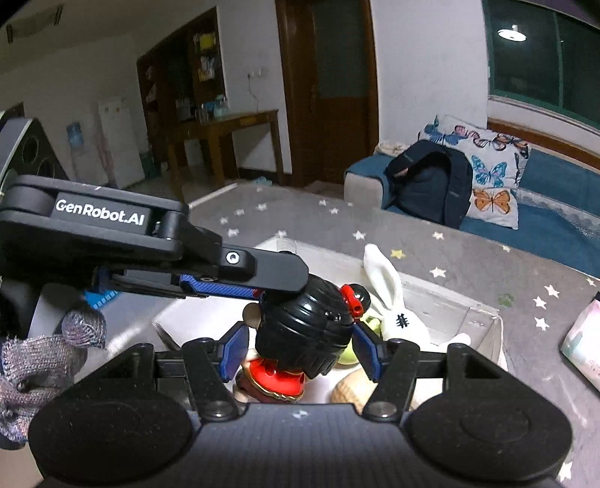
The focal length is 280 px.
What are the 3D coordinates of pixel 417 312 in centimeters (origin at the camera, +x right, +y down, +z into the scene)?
(12.3, 5.5, 26.9)

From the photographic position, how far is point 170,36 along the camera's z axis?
2529mm

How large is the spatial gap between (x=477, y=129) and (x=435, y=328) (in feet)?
5.092

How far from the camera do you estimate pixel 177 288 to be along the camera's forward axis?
0.523 ft

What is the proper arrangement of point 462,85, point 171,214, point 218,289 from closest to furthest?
point 171,214
point 218,289
point 462,85

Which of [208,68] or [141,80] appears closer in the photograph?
[208,68]

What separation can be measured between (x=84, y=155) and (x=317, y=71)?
358.8cm

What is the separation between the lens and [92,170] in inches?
129.04

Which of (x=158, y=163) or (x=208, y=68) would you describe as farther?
(x=158, y=163)

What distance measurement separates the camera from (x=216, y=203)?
26.63 inches

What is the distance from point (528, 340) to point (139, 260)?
0.391 m

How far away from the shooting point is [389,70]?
1546mm

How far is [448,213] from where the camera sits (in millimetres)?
1078

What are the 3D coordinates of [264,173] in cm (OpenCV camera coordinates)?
(-35.6, -89.0, 277.2)

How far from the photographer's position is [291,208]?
60.3 cm

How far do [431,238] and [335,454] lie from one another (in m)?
0.480

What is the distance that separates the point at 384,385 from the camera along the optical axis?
0.067 m

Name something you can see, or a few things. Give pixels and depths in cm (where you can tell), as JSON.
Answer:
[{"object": "red dress", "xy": [275, 378], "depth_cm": 13.2}, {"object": "dark backpack", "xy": [428, 184], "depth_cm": 112.1}, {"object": "blue sofa", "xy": [544, 210]}, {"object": "tan peanut-shaped toy", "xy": [349, 390], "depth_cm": 20.6}]
